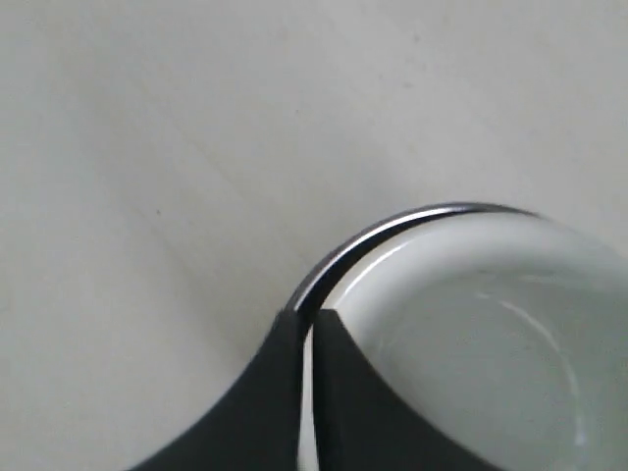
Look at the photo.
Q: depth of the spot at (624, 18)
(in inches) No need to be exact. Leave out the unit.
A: 11
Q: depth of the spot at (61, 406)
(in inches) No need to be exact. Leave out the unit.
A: 8
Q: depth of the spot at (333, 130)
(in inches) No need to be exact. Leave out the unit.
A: 10
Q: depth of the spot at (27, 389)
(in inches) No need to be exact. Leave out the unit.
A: 8
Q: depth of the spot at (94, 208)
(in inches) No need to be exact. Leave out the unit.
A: 9
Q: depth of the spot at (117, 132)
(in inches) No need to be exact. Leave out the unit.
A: 10
